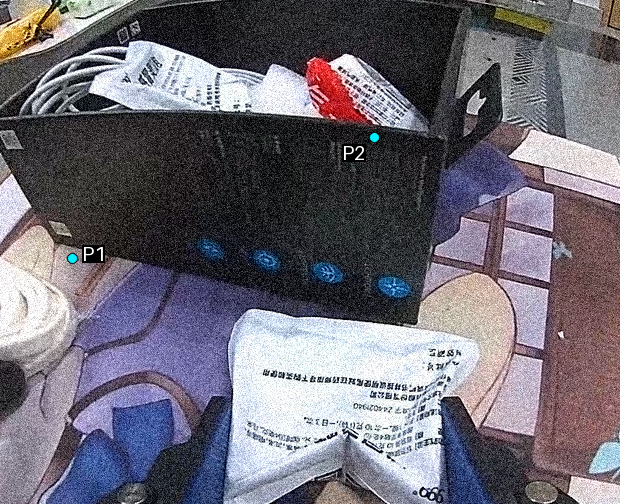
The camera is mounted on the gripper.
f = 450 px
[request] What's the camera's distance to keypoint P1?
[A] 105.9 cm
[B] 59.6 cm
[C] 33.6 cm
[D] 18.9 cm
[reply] D
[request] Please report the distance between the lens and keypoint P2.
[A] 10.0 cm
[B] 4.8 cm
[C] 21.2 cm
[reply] A
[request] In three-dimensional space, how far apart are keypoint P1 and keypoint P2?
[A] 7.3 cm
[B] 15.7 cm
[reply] B
